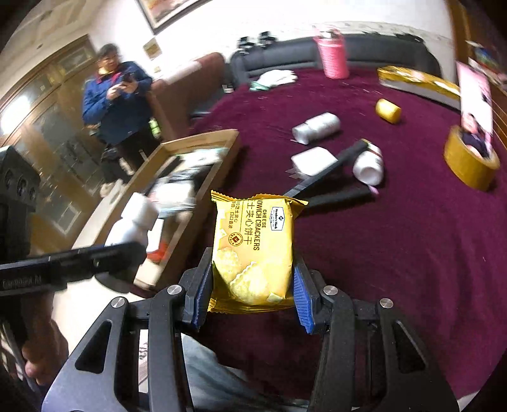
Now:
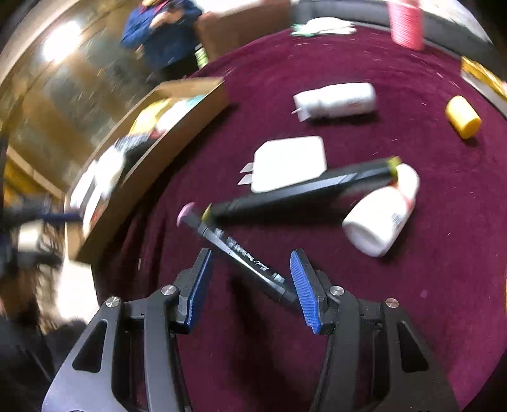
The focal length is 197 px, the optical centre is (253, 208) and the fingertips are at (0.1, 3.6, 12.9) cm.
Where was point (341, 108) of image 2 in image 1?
[325, 130]
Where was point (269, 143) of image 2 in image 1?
[297, 155]
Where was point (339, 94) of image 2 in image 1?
[318, 123]
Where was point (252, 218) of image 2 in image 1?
[312, 190]
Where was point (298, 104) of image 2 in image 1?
[299, 134]
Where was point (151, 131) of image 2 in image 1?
[198, 165]
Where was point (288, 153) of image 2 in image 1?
[312, 156]
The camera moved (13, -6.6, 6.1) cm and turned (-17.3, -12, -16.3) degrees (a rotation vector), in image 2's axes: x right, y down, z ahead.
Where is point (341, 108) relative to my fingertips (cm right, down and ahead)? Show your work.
Match in image 1: (325, 130)
Lens distortion: noticeable, but triangulation still works here
Corrected for the turn = (325, 130) rotated by (17.3, 12, 16.3) degrees = (433, 73)
Shift in x = 433 - 341 = 92 px
Pixels from centre = 433 - 253 = 180 px
Depth = (focal length × move right - pixels from centre × move ahead) / shift = (197 × 13 - 180 × 6.1) / 92 = (2561 - 1098) / 92 = 1463 / 92 = 15.9 cm
Right of the camera ≈ 8.6 cm
Down from the camera ≈ -9.8 cm
From the fingertips = (right, down, depth) - fingertips = (8.6, -9.8, 15.9) - (0.1, 3.6, 12.9) = (8.5, -13.4, 3.0) cm
Is that point where the fingertips would close? no
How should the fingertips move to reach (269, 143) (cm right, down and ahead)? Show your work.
Match in image 1: (297, 155)
Lens distortion: small
Corrected for the turn = (297, 155) rotated by (17.3, 12, 16.3) degrees = (379, 101)
Shift in x = 379 - 269 = 110 px
Pixels from centre = 379 - 253 = 126 px
Depth = (focal length × move right - pixels from centre × move ahead) / shift = (197 × 13 - 126 × 6.1) / 110 = (2561 - 768.6) / 110 = 1792.4 / 110 = 16.3 cm
Right of the camera ≈ 1.4 cm
Down from the camera ≈ -5.7 cm
From the fingertips = (right, down, depth) - fingertips = (1.4, -5.7, 16.3) - (0.1, 3.6, 12.9) = (1.3, -9.3, 3.4) cm
Is that point where the fingertips would close? no
